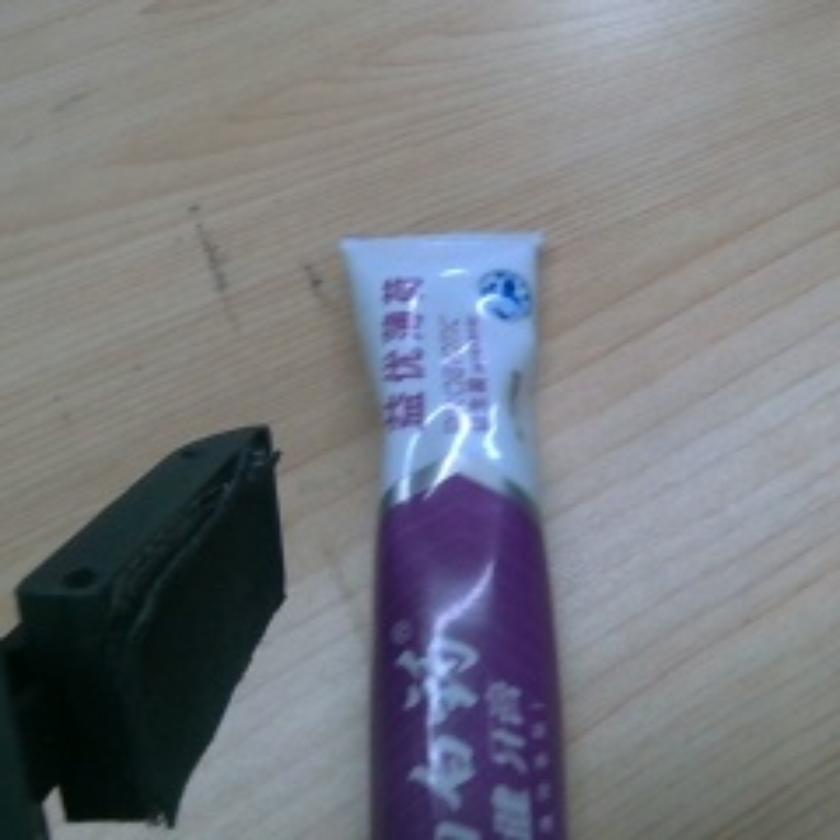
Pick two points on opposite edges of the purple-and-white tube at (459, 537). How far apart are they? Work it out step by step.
Actual size ≈ 2.9 cm
Endpoints: (375, 541), (539, 534)
Size in pixels = sqrt((539 - 375)^2 + (541 - 534)^2) = 164 px
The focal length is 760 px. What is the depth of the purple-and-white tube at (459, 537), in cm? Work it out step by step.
Depth = focal length * actual size / size in pixels = 760 * 2.9 / 164 = 13.4 cm
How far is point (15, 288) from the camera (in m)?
0.186
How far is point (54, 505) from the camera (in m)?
0.161
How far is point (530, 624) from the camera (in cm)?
12.7
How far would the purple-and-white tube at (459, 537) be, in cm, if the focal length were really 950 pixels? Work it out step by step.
Depth = focal length * actual size / size in pixels = 950 * 2.9 / 164 = 16.8 cm
